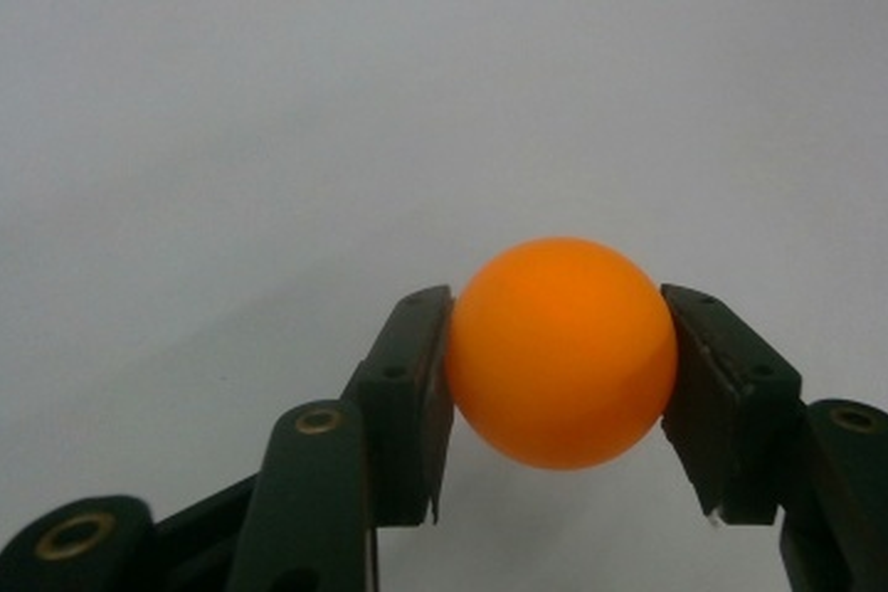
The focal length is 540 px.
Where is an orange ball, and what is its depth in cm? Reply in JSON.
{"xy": [563, 339], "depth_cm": 6.9}
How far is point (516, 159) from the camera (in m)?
0.20
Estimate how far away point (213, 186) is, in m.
0.17
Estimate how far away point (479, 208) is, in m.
0.19
